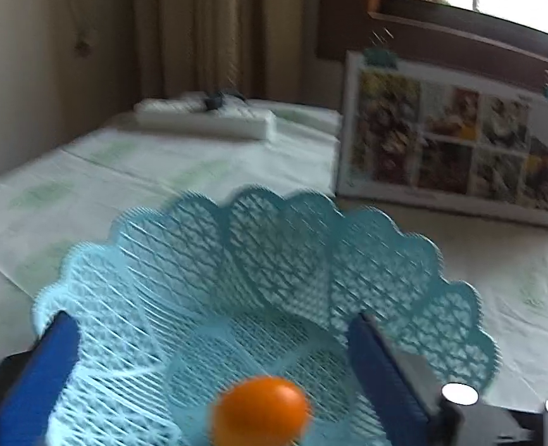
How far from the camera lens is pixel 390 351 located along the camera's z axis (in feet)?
0.295

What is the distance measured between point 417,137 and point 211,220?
229 mm

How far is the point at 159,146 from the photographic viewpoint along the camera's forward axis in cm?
45.4

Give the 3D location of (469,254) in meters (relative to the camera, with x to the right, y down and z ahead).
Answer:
(0.176, 0.029, 0.317)

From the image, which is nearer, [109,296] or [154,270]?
[109,296]

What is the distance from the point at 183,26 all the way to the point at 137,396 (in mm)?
763

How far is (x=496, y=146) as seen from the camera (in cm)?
35.4

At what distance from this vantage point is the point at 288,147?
1.560ft

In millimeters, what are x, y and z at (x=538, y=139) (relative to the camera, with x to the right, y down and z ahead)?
(293, -86, 346)

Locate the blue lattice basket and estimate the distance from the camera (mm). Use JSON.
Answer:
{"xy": [278, 267], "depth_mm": 255}

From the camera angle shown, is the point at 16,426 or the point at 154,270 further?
the point at 154,270

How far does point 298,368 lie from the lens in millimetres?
206

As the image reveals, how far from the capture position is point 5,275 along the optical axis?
239mm

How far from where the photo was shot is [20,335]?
7.81 inches

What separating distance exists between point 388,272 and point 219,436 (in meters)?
0.138

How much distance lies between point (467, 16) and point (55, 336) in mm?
942

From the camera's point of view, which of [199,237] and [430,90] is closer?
[199,237]

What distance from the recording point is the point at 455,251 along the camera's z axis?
31.9 cm
